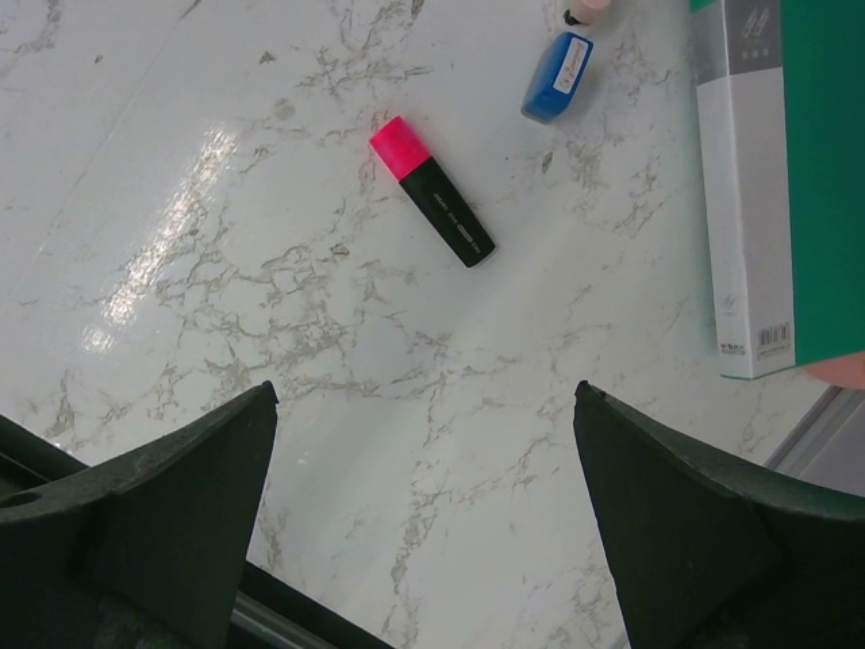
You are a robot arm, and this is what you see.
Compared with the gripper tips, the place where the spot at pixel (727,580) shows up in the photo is lower.
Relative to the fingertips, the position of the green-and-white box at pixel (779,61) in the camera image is higher.
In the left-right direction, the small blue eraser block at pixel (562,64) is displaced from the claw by 78 millimeters right.
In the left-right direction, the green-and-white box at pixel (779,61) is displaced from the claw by 211 millimeters right.
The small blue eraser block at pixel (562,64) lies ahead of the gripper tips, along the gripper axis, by 223 millimeters.
